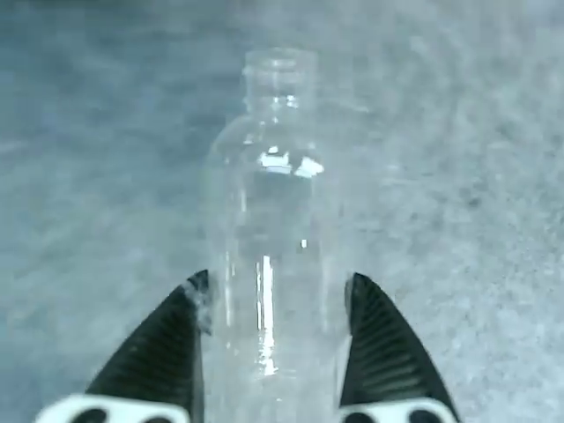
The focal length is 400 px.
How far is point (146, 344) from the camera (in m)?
0.090
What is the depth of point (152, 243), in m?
0.159
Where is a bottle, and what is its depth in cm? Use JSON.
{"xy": [280, 166], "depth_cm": 14.2}
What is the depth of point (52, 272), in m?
0.160
